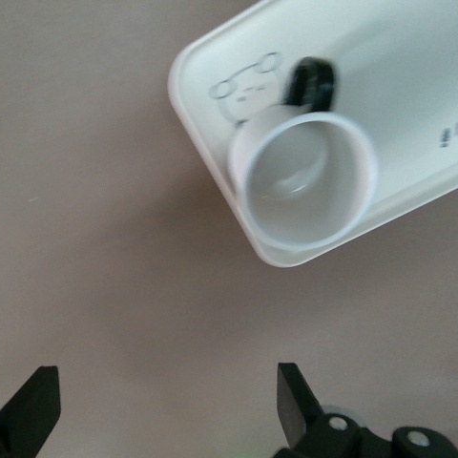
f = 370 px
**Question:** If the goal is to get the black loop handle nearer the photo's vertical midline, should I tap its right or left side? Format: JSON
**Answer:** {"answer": "right"}

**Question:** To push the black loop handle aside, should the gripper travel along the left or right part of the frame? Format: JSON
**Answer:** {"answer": "right"}

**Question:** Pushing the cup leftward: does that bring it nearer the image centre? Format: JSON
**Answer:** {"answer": "yes"}

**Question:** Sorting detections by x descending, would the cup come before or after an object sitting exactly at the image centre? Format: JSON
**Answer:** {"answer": "before"}

